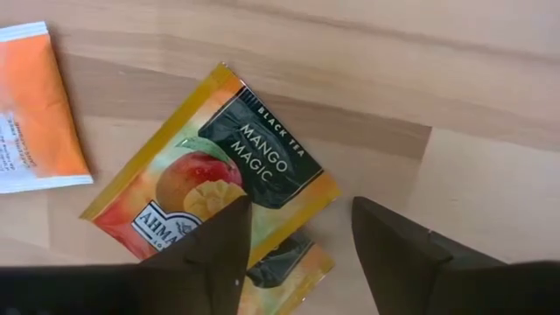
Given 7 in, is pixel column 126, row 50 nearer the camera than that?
Yes.
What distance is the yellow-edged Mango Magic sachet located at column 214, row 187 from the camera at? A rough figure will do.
It's 11 cm away.
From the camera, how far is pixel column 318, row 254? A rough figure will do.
The camera is 11 cm from pixel column 318, row 254.
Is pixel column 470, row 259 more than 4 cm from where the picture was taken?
Yes.
